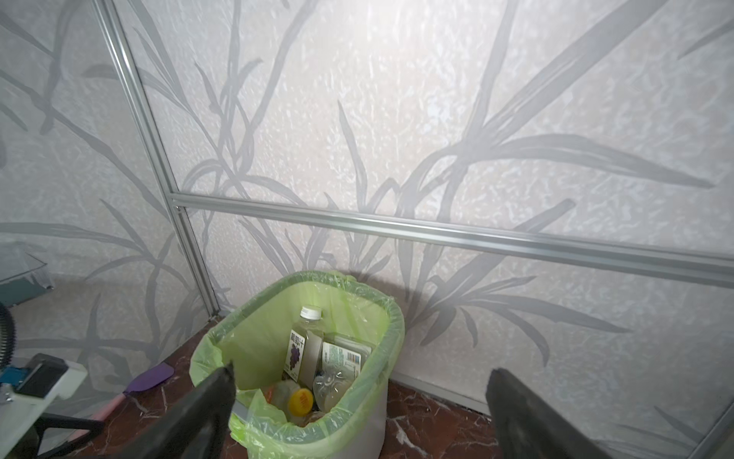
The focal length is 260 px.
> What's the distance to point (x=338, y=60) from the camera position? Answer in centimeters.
44.0 centimeters or so.
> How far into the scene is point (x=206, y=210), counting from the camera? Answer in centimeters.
Around 74.7 centimeters.
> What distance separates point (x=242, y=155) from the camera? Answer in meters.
Maybe 0.613 meters.
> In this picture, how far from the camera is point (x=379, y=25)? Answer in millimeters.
395 millimeters, roughly.
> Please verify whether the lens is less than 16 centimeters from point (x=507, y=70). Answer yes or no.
No
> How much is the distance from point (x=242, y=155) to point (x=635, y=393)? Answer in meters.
Roughly 0.884 meters.
